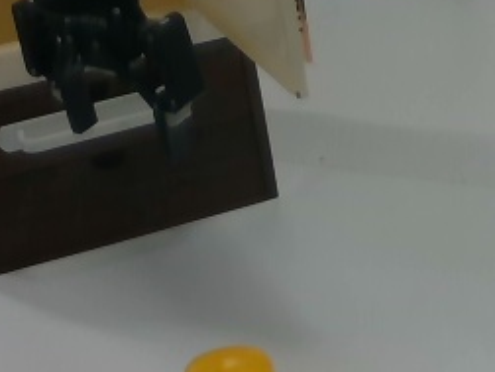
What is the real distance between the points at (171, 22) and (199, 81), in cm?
4.6
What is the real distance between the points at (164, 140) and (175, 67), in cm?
6.4
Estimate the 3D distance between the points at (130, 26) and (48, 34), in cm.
10.2
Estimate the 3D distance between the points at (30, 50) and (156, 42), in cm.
13.3
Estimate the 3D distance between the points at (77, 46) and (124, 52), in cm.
4.3
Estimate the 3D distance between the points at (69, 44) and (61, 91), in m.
0.060
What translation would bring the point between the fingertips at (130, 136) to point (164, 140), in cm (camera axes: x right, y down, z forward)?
3.0, 0.6, -3.9
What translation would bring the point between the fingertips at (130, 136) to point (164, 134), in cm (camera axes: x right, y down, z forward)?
3.0, 0.2, -4.3
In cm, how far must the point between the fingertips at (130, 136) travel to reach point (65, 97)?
5.5
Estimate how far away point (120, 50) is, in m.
0.806
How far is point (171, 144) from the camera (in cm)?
83.7
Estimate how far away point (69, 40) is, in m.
0.818
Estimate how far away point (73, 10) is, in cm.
77.6
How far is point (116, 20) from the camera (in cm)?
79.2
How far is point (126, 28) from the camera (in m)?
0.792
